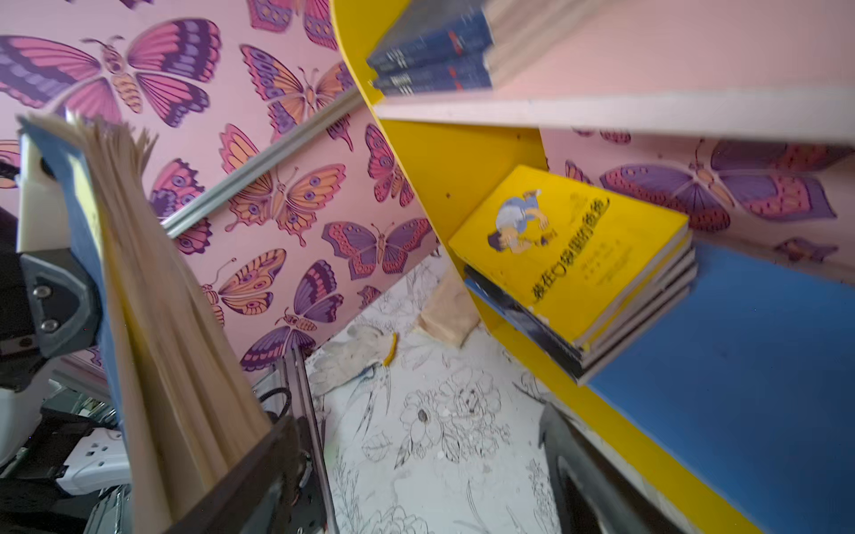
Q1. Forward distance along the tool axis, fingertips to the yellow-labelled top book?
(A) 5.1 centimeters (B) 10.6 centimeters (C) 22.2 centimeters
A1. C

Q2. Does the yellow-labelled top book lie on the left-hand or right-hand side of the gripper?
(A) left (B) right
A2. B

